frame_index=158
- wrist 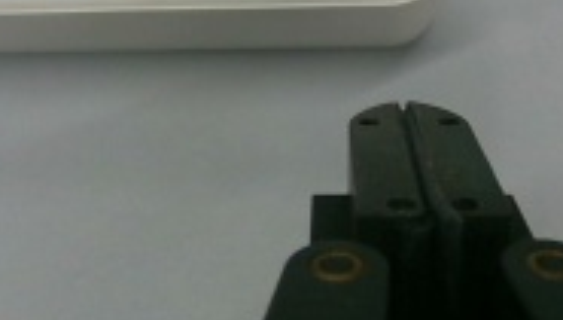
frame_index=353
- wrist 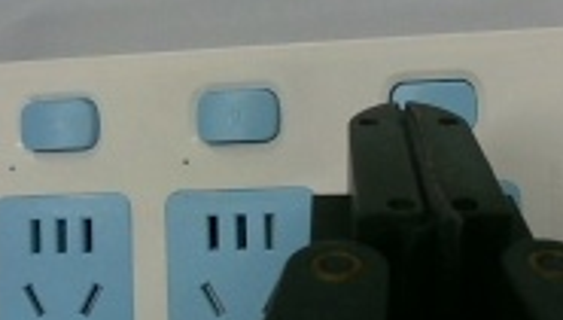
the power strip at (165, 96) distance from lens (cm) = 15.0
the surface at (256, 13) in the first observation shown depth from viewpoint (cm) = 14.7
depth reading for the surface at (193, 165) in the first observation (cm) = 17.0
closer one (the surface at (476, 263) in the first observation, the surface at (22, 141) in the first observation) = surface at (476, 263) in the first observation
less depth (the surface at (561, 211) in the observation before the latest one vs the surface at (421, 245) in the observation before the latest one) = surface at (421, 245) in the observation before the latest one
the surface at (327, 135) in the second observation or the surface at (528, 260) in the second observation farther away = surface at (327, 135) in the second observation
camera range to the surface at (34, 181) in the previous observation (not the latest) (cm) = 17.5
